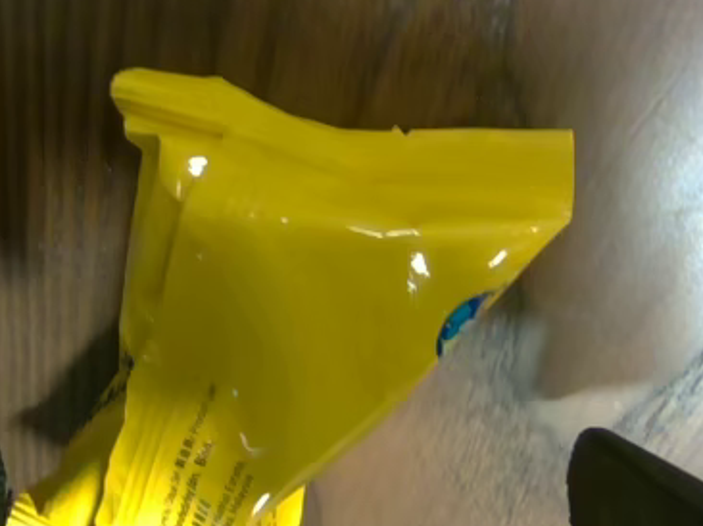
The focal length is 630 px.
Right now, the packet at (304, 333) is 2.9 centimeters from the gripper tips.
